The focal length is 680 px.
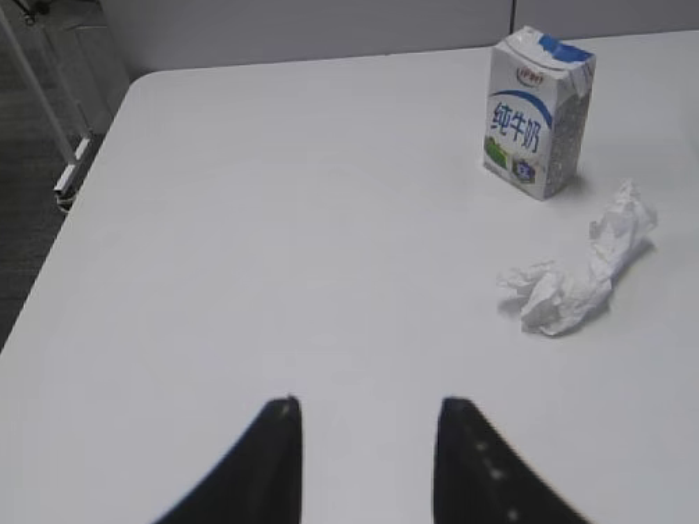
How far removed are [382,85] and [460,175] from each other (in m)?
0.152

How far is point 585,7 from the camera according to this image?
0.652 metres

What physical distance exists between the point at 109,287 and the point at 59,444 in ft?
0.403

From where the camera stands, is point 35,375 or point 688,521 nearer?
point 688,521

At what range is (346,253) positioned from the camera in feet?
1.599

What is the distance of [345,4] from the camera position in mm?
646

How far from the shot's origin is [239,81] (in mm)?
665

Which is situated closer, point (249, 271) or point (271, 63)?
point (249, 271)

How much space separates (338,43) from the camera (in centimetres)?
67.2

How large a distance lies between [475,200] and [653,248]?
127mm

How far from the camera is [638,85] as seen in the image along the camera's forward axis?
23.70 inches

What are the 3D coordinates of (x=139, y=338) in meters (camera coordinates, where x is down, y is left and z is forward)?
(0.050, 0.137, 0.449)

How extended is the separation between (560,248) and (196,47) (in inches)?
16.09

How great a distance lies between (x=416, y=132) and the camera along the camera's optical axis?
582 mm

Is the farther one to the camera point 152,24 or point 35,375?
point 152,24

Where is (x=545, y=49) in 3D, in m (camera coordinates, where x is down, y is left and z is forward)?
(-0.144, -0.133, 0.466)

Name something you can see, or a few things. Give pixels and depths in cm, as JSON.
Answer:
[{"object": "elongated wad", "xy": [569, 298], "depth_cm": 42.9}]

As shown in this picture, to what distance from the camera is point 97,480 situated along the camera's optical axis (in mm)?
379
